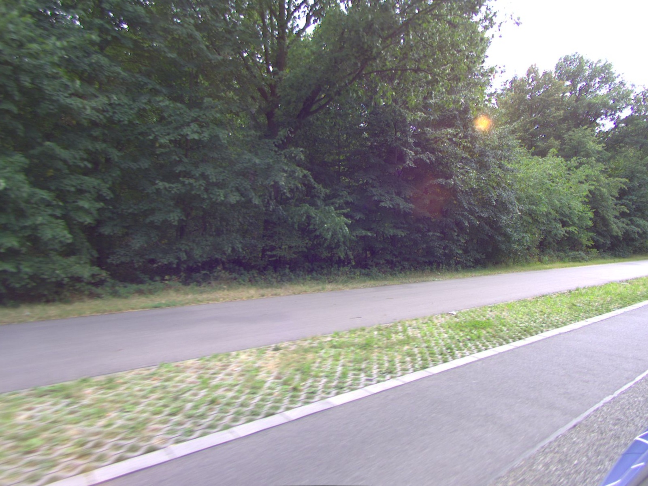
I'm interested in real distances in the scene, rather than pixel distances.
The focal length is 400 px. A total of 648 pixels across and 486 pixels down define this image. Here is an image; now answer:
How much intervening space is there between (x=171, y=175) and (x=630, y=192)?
3830 centimetres

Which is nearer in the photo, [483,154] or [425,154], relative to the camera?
[425,154]

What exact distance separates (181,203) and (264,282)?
3.64 m

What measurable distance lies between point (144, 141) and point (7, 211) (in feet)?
13.0

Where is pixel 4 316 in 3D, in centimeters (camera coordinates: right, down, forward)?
(-551, 121, 697)

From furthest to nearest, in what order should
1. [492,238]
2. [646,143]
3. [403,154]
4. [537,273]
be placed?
[646,143], [492,238], [537,273], [403,154]

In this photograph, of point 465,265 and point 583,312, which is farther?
point 465,265

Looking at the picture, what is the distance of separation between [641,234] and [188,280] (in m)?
39.7

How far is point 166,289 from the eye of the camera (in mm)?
9923

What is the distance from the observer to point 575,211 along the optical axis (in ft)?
88.2

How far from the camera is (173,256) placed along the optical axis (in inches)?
425

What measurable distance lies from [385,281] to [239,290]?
4715 millimetres

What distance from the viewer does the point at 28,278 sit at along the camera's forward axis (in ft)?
27.1

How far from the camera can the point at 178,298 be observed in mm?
8941

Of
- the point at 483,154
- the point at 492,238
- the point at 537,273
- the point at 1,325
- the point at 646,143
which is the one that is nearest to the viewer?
the point at 1,325

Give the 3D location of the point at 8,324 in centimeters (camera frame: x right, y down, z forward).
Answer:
(-506, 126, 648)

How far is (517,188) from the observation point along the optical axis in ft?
63.6

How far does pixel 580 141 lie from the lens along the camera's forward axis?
32076 millimetres

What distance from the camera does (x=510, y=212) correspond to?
20.1m

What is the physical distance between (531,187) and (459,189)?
7.45m

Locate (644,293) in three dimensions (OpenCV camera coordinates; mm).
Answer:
(8925, 1360, 11167)

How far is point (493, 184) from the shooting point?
60.5 feet

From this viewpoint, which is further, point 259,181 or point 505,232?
point 505,232
